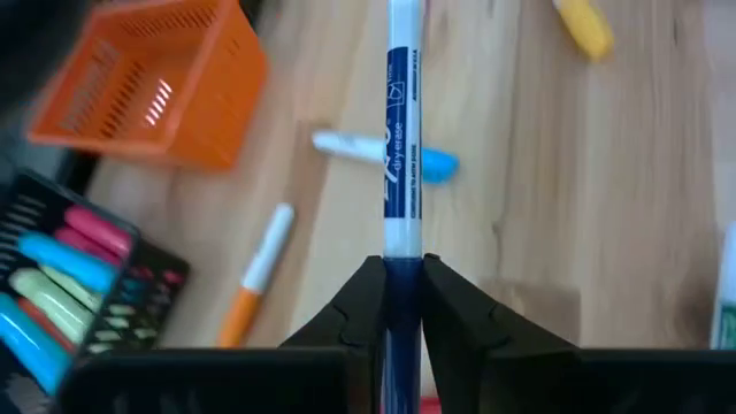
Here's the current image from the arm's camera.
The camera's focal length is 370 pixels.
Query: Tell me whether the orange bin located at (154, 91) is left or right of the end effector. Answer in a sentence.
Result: Horizontally, the orange bin located at (154, 91) is offset from the gripper to the left.
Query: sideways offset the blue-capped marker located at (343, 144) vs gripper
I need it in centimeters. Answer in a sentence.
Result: The lateral move that lines the hand up with the blue-capped marker located at (343, 144) is 2.6 centimeters left.
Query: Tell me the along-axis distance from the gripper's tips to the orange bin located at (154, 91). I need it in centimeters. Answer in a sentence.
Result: For the fingertips to be even with the orange bin located at (154, 91), the arm must advance 22.7 centimeters.
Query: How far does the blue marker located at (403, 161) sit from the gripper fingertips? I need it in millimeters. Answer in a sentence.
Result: From the fingertips, the distance to the blue marker located at (403, 161) comes to 33 millimeters.
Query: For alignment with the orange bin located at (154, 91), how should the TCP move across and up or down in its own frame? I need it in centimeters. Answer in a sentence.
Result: To line the gripper up with the orange bin located at (154, 91) in its own frame, it should move 19.2 centimeters left and 4.4 centimeters up.
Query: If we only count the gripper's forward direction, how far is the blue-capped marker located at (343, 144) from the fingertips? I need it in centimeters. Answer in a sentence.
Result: Counting only the direction the gripper points, the blue-capped marker located at (343, 144) is ahead of the jaw tips by 11.0 centimeters.
